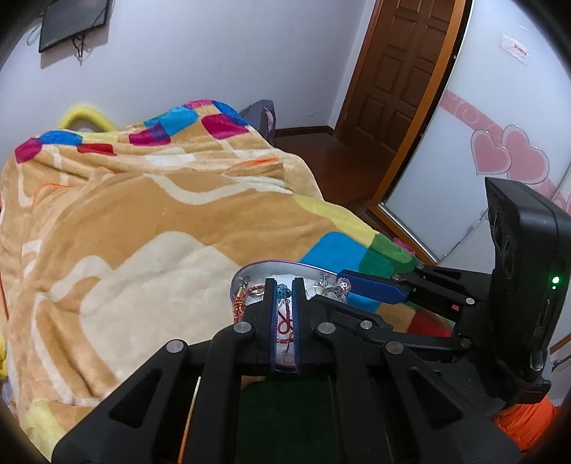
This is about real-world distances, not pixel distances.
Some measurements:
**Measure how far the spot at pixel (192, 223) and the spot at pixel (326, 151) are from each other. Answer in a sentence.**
Going straight from the spot at pixel (192, 223) to the spot at pixel (326, 151) covers 173.9 centimeters.

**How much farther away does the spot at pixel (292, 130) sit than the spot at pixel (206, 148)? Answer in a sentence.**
The spot at pixel (292, 130) sits deeper in the scene than the spot at pixel (206, 148), by 131.1 centimeters.

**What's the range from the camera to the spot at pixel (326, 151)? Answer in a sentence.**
The range from the camera to the spot at pixel (326, 151) is 177.2 centimeters.

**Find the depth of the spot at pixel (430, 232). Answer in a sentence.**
The z-distance from the camera to the spot at pixel (430, 232) is 100.2 centimeters.

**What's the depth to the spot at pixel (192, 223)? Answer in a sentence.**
The spot at pixel (192, 223) sits 23.2 centimeters from the camera.

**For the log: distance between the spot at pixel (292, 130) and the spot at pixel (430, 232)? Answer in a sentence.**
As the crow flies, the spot at pixel (292, 130) to the spot at pixel (430, 232) is 140.7 centimeters.

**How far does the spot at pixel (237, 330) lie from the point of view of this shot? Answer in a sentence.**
In camera coordinates, the spot at pixel (237, 330) has a depth of 7.6 centimeters.

